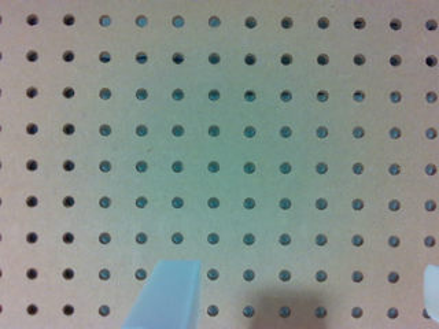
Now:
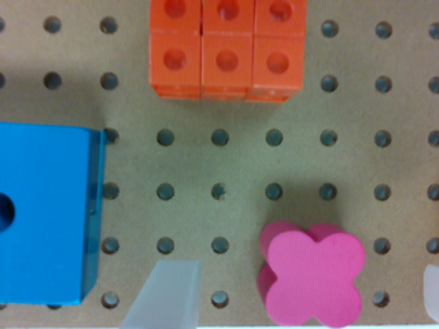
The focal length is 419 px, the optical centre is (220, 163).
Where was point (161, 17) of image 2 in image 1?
out of view
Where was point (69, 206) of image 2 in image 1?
out of view
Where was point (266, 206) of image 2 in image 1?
out of view
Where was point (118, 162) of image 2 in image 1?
out of view
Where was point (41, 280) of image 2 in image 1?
out of view
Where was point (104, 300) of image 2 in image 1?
out of view
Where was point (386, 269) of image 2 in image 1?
out of view
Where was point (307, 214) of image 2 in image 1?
out of view
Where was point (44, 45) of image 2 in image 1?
out of view
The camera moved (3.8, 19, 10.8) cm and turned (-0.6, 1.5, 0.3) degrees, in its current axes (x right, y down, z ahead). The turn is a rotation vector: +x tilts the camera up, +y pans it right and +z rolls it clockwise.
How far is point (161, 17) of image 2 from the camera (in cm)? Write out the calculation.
Same point in image 1: out of view, so can't triangulate
Depth ≈ 15.6 cm
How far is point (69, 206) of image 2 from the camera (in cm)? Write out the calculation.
Same point in image 1: out of view, so can't triangulate
Depth ≈ 16.4 cm
